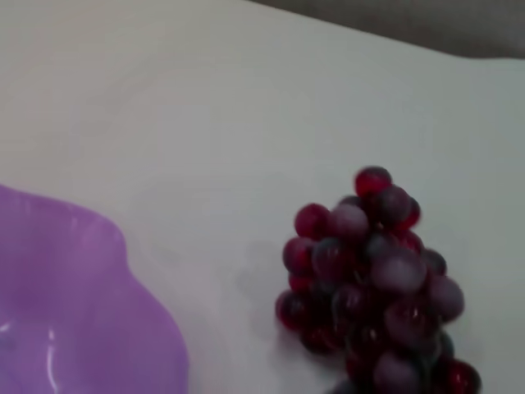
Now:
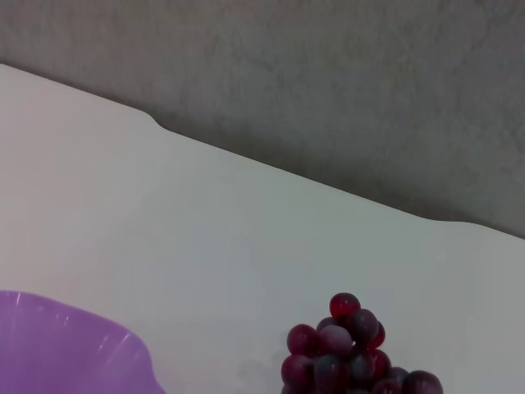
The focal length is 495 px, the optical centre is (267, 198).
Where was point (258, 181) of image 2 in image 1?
[262, 28]
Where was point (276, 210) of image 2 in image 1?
[283, 61]
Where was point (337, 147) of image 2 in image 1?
out of view
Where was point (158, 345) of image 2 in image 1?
[150, 224]
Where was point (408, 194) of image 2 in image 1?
[442, 29]
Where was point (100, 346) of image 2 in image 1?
[67, 234]
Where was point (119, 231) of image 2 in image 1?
[102, 98]
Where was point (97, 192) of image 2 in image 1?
[75, 54]
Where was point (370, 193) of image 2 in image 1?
[396, 32]
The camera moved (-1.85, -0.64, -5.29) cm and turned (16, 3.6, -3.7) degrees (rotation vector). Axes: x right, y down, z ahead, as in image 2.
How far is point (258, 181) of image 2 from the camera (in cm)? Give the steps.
Same point in image 1: (262, 28)
Lens distortion: small
Corrected for the turn = (262, 28) rotated by (-16, -3.6, 3.7) degrees = (238, 171)
Shift in x = 238 - 258 = -20 px
Pixels from centre = 238 - 267 = -29 px
Depth = (focal length * move right - pixels from centre * move ahead) / shift = (495 * (-1.85) - (-29) * (-5.29)) / (-20) = (-915.75 - 153.41) / (-20) = -1069.16 / (-20) = 53.5 cm
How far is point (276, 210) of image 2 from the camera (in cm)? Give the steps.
Same point in image 1: (283, 61)
Lens distortion: small
Corrected for the turn = (283, 61) rotated by (-16, -3.6, 3.7) degrees = (256, 203)
Shift in x = 256 - 276 = -20 px
Pixels from centre = 256 - 267 = -11 px
Depth = (focal length * move right - pixels from centre * move ahead) / shift = (495 * (-1.85) - (-11) * (-5.29)) / (-20) = (-915.75 - 58.19) / (-20) = -973.94 / (-20) = 48.7 cm
